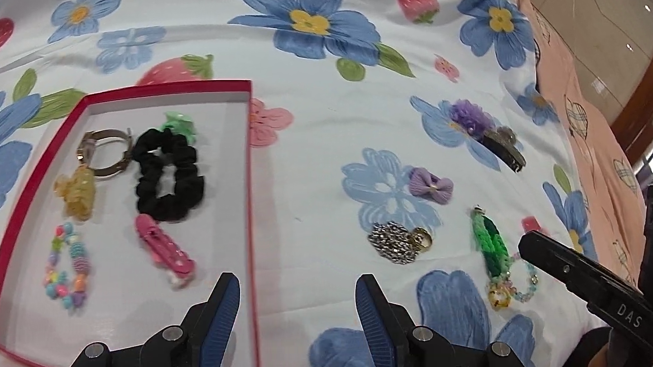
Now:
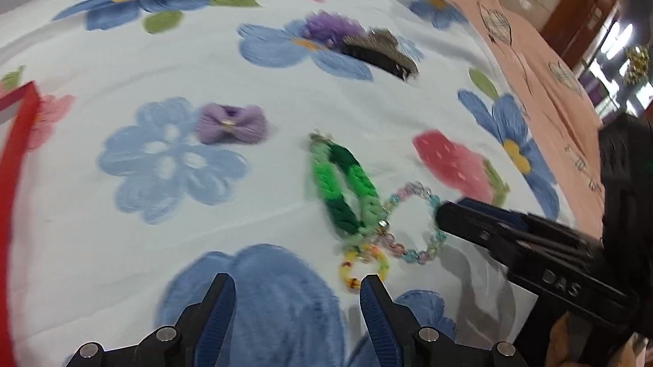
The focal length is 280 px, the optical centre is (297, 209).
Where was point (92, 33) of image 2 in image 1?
[286, 55]
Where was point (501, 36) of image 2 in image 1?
[579, 130]
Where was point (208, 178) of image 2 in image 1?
[418, 222]
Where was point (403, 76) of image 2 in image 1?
[516, 169]
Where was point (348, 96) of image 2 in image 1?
[488, 181]
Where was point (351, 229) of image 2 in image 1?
[496, 272]
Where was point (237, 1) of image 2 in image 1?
[398, 67]
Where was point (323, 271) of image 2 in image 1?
[482, 294]
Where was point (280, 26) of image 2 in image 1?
[436, 104]
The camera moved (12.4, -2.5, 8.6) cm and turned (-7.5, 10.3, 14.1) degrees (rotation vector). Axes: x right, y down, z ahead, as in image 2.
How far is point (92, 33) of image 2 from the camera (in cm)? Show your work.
Match in image 1: (286, 55)
Lens distortion: too large to triangulate
Depth by eye ≈ 22.8 cm
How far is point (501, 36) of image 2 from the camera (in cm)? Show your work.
Match in image 1: (579, 130)
Lens distortion: too large to triangulate
Depth by eye ≈ 62.1 cm
